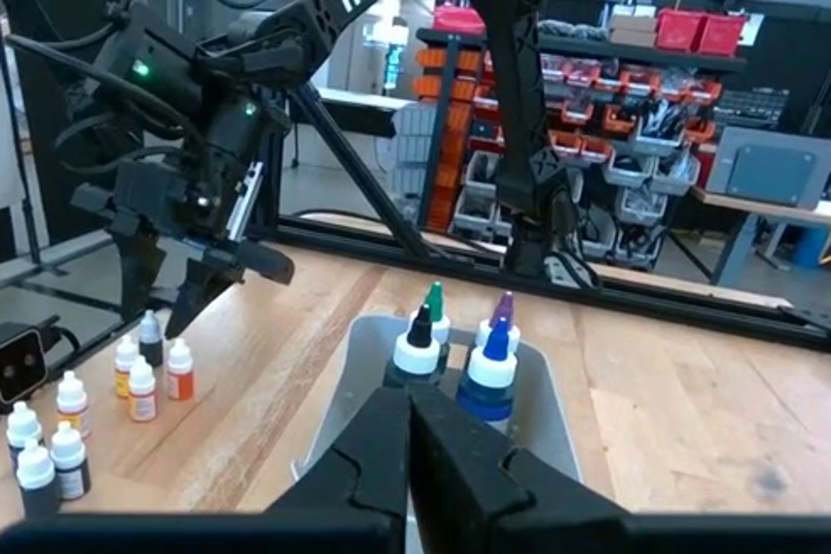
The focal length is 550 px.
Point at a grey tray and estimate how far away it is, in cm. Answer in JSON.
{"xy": [539, 433], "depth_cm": 34.0}
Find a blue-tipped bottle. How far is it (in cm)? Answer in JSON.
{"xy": [487, 387], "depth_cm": 32.9}
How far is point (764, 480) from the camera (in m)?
0.409
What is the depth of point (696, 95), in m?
1.907
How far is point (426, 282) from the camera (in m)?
0.695
